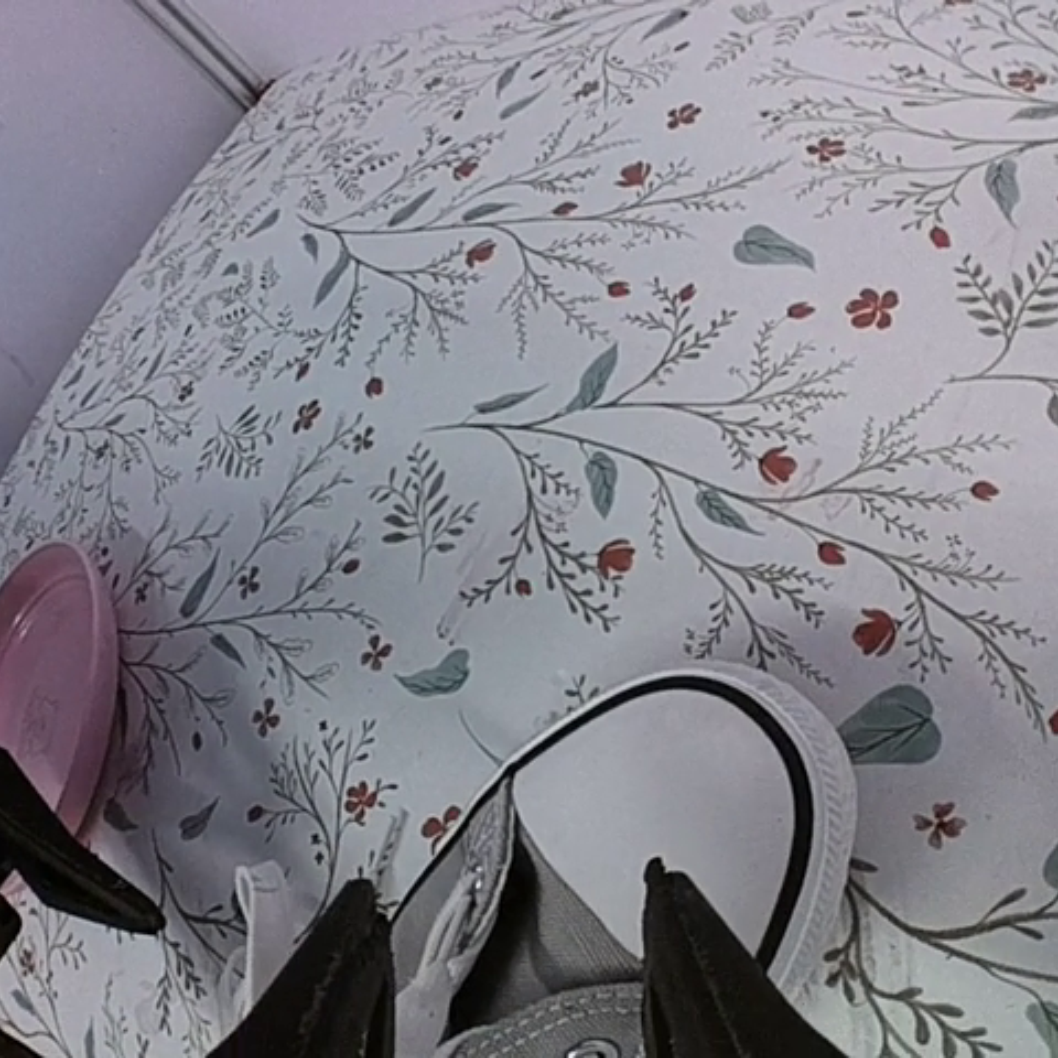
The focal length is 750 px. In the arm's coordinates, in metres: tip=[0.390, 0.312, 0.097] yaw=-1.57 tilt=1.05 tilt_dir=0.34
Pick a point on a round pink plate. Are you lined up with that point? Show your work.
Round pink plate: pixel (34, 688)
Where the gripper would land if it went straight down: (635, 905)
Gap right in the image ≈ -0.357 m
Gap up in the image ≈ 0.101 m
Image right, in the arm's axes = (cos(yaw), sin(yaw)) = (cos(-1.57), sin(-1.57)) = (0.001, -1.000)
Image up, in the arm's axes = (-sin(yaw), cos(yaw)) = (1.000, 0.001)
Move = gap right * image right + gap up * image up = -0.357 * (0.001, -1.000) + 0.101 * (1.000, 0.001) = (0.101, 0.357) m
Target = tip + move = (0.390, 0.312) + (0.101, 0.357) = (0.491, 0.669) m
Distance to move = sqrt(0.101^2 + 0.357^2) = 0.371 m
Lined up (within 0.02 m)? 0.371 >= 0.02, so no
